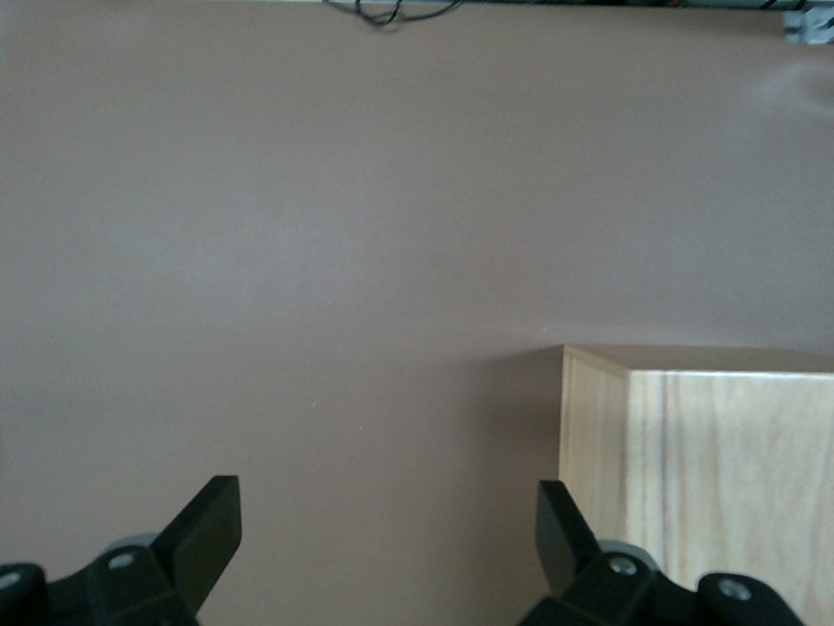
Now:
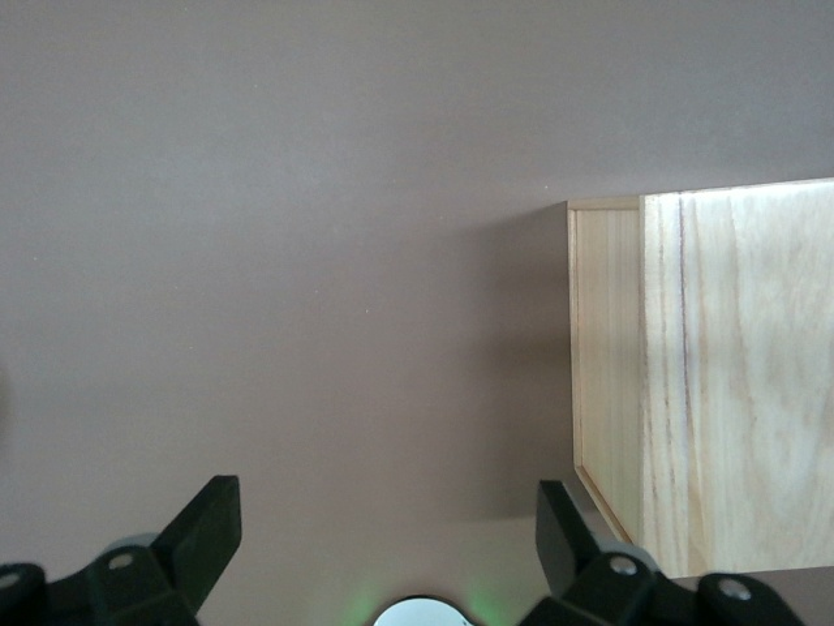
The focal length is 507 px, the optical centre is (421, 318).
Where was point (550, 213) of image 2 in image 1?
[547, 353]
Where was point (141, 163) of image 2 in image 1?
[168, 264]
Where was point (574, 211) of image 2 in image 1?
[569, 357]
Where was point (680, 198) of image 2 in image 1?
[665, 376]
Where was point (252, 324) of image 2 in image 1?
[246, 426]
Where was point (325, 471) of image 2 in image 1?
[296, 585]
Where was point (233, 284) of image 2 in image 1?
[235, 386]
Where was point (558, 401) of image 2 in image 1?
hidden
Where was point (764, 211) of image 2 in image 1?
[744, 397]
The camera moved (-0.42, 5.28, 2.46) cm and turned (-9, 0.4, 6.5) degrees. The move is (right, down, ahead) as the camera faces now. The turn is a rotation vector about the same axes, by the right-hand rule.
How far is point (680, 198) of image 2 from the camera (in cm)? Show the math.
Match in image 1: (665, 376)
Lens distortion: small
Without the rotation = (665, 376) rotated by (9, -0.4, -6.5) degrees = (661, 269)
Parallax in y = 269 − 198 = 71 px
Pixels from centre = 269 − 318 = -49 px
Depth = (focal length × move down − pixels from centre × move ahead) / parallax = (507 × 5.28 − (-49) × 2.46) / 71 = (2676.96 − (-120.54)) / 71 = 2797.5 / 71 = 39.4 cm
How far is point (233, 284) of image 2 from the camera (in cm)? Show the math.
Match in image 1: (235, 386)
Lens distortion: small
Without the rotation = (235, 386) rotated by (9, -0.4, -6.5) degrees = (238, 327)
Parallax in y = 327 − 284 = 43 px
Pixels from centre = 327 − 318 = 9 px
Depth = (focal length × move down − pixels from centre × move ahead) / parallax = (507 × 5.28 − 9 × 2.46) / 43 = (2676.96 − 22.14) / 43 = 2654.82 / 43 = 61.7 cm
